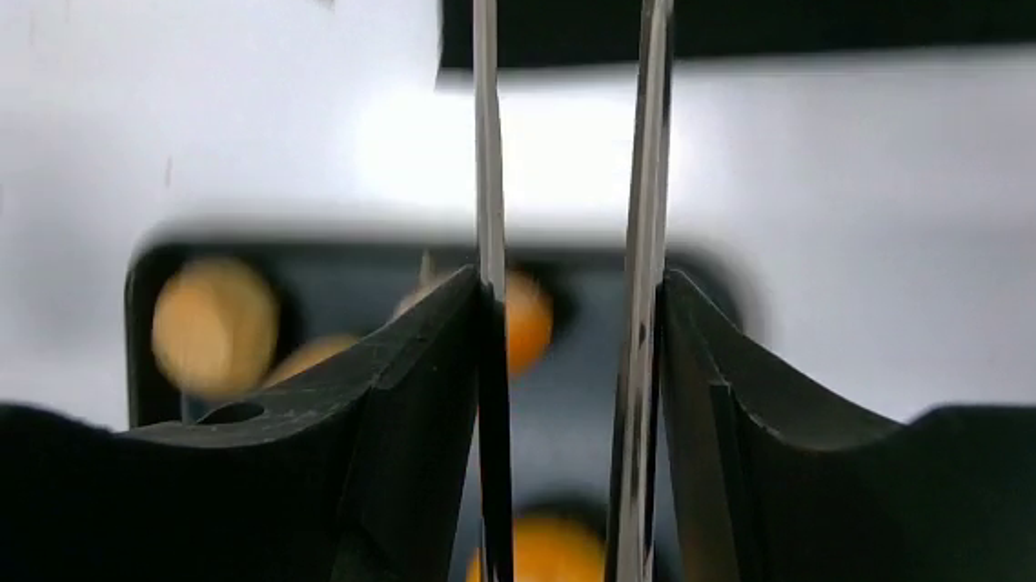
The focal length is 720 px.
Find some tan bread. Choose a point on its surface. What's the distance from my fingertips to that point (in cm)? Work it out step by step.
Where the fingertips would meet: at (570, 285), depth ≈ 14.9 cm
Tan bread: at (215, 311), depth ≈ 36.2 cm
Forward = object depth - fingertip depth = 36.2 - 14.9 = 21.3 cm
Right of the fingertips ≈ -19.0 cm
Down from the fingertips ≈ 4.2 cm
Total distance = sqrt(forward^2 + right^2 + down^2) = sqrt(21.3^2 + (-19.0)^2 + 4.2^2) = 28.9 cm
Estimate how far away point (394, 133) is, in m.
0.372
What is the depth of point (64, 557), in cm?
3.8
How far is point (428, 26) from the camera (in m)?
0.363
